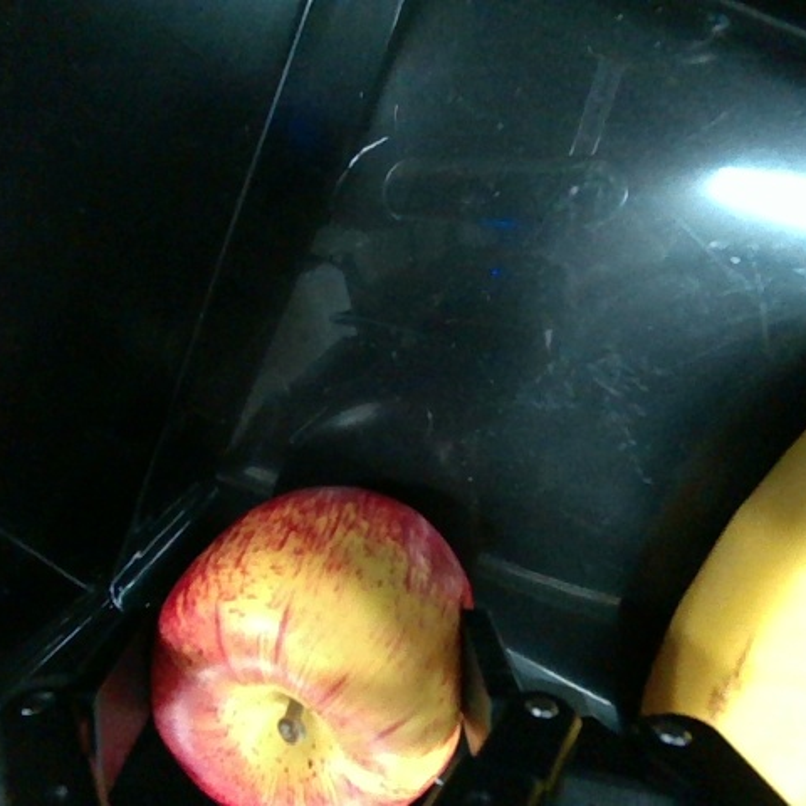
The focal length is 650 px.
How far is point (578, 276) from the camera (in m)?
0.151
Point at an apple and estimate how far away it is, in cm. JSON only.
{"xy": [306, 659], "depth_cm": 12.6}
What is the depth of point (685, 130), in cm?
13.6
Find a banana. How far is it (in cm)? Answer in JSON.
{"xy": [769, 654], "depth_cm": 13.1}
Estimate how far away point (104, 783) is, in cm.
8.5
